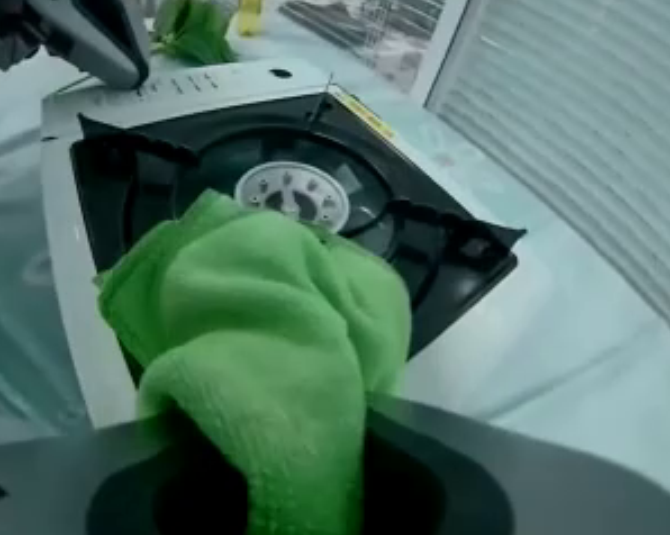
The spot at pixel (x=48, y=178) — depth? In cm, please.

Roughly 15.7 centimetres

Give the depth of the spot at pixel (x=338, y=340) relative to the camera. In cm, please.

Roughly 9.3 centimetres

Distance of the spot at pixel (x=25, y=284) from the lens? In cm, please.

Roughly 19.2 centimetres

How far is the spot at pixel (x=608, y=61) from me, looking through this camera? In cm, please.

Roughly 29.5 centimetres

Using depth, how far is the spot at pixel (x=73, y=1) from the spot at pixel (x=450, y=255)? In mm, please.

Roughly 317 millimetres

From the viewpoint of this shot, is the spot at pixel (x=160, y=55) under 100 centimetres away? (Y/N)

Y

